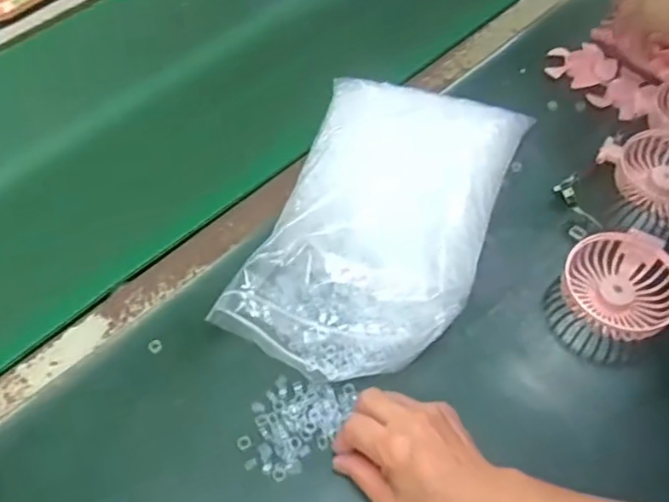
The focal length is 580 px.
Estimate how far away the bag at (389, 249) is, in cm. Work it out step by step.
Edges: (452, 96), (301, 373)
Physical span: about 26.9 cm
Span in the image = sqrt((452 - 301)^2 + (373 - 96)^2) = 315 px
Depth = focal length * physical span / span in the image = 580 * 26.9 / 315 = 49.5 cm
